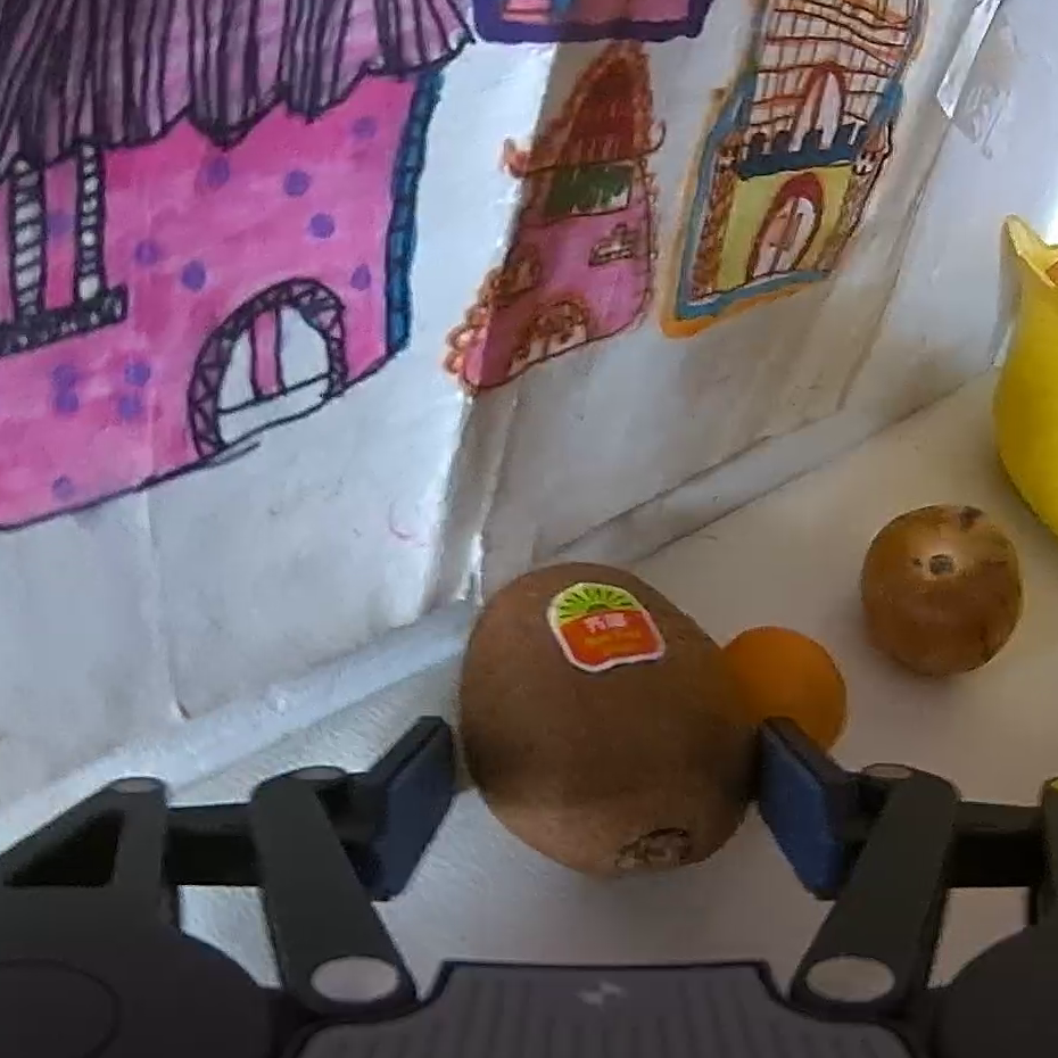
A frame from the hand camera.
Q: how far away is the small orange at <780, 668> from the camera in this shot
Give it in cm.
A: It's 17.7 centimetres away.
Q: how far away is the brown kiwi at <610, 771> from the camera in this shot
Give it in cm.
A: It's 12.7 centimetres away.
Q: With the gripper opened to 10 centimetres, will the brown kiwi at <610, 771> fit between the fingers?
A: yes
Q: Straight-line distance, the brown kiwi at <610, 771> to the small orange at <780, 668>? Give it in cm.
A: I get 6.2 centimetres.
